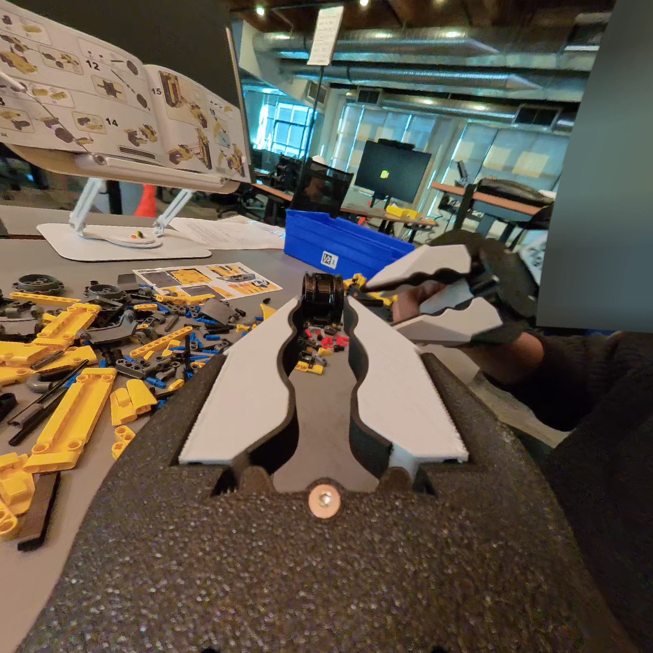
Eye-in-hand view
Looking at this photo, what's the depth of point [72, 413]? Roughly 0.196 meters.
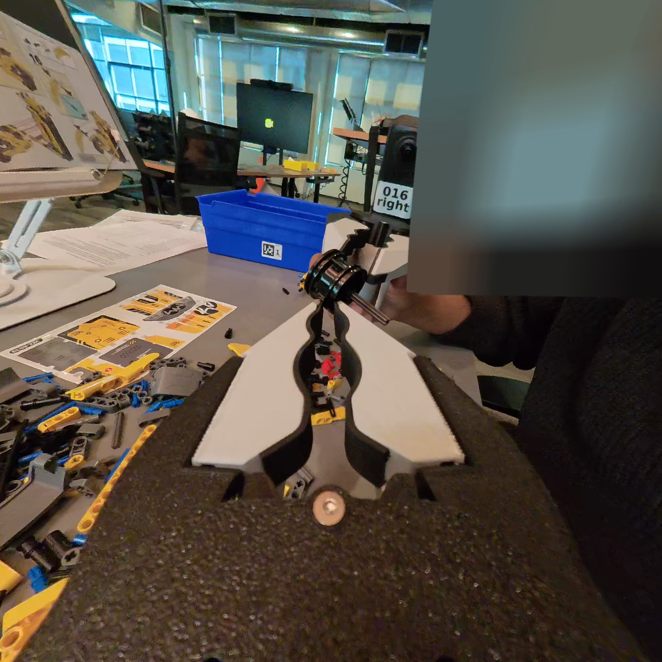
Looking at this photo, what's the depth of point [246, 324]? Roughly 0.365 meters.
